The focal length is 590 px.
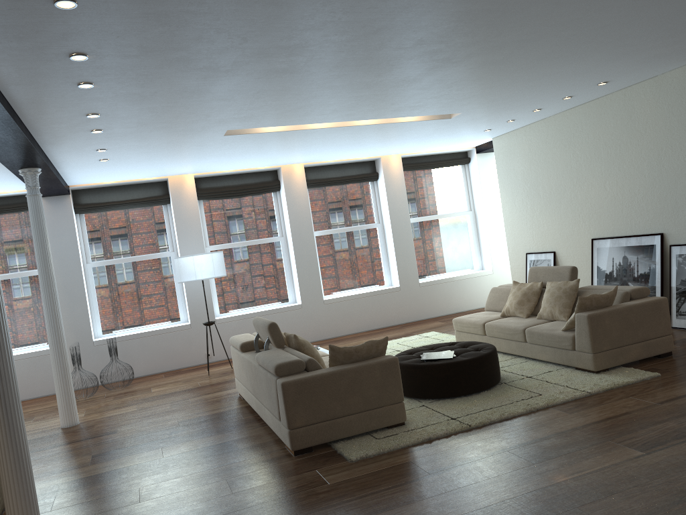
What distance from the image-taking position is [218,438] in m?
5.34

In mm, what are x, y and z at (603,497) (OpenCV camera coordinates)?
(1413, 1304, 3225)

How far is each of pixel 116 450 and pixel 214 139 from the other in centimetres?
352

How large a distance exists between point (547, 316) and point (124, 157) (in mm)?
5333

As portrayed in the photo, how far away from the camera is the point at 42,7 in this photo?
3.06m

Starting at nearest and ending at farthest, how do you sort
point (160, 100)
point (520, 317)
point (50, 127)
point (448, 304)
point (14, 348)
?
point (160, 100)
point (50, 127)
point (520, 317)
point (14, 348)
point (448, 304)

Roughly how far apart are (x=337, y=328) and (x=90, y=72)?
680 cm

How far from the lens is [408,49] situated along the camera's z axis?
466cm

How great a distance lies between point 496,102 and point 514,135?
2616 mm

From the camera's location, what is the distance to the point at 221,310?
990cm

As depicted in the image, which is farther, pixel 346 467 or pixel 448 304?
pixel 448 304

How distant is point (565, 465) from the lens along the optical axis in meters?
3.71

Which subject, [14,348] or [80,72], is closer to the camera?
[80,72]

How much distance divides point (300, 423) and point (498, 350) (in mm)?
3262

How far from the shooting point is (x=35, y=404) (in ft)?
27.0

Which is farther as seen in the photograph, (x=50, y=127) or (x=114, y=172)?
(x=114, y=172)

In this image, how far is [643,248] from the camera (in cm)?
750

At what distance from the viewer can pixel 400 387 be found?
4877mm

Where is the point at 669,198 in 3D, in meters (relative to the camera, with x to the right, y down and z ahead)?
(3.90, -0.70, 7.09)

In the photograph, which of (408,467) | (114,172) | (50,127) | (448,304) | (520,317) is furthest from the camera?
(448,304)

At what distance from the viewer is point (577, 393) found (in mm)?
5051

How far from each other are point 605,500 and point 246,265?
24.9 ft

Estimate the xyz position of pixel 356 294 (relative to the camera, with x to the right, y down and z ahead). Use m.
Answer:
(0.24, 0.65, 10.35)
